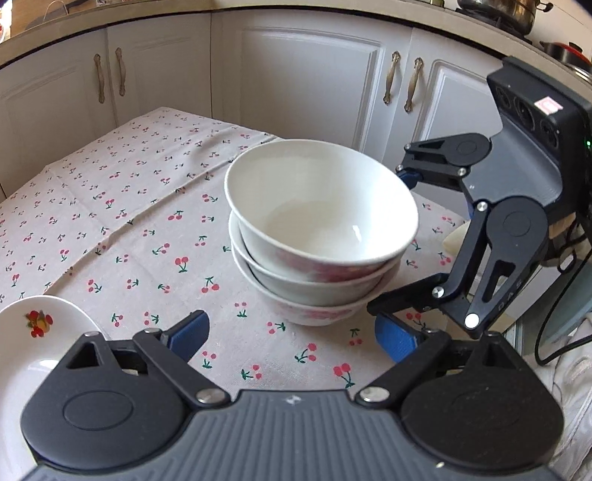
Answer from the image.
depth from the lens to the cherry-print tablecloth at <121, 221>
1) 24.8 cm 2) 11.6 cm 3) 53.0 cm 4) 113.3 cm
1)
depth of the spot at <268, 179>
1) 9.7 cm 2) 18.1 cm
2)
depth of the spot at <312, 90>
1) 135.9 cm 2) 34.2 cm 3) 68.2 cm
3)
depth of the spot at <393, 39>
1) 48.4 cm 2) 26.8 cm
1)
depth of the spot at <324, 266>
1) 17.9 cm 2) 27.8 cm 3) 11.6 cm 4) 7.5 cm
3)
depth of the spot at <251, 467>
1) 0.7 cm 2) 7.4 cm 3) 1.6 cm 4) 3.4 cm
4)
